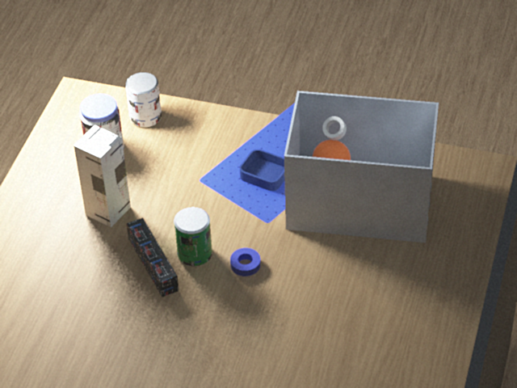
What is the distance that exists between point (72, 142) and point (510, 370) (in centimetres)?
126.6

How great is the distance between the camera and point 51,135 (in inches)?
127.81

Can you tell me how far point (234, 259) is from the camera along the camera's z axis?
293.9cm

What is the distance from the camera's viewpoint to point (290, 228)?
3.015m

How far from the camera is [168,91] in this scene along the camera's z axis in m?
4.372

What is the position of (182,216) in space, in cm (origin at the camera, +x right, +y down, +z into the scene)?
(-15.8, 4.6, 290.4)

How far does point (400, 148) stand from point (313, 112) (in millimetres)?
209

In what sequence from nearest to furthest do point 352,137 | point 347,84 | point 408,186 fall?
1. point 408,186
2. point 352,137
3. point 347,84

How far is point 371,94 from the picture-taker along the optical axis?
14.222 ft

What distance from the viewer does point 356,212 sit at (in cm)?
294.8

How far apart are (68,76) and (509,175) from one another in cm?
178.6

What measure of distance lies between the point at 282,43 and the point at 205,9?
312 millimetres

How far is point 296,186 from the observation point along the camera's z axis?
2919 mm

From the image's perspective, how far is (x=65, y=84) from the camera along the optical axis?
3.369 meters

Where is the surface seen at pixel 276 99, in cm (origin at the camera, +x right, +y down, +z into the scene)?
(5.6, -29.3, 433.4)

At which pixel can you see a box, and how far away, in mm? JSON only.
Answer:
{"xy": [153, 257], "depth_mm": 2908}

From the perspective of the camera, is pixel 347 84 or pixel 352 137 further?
pixel 347 84

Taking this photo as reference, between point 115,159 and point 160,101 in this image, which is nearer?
point 115,159
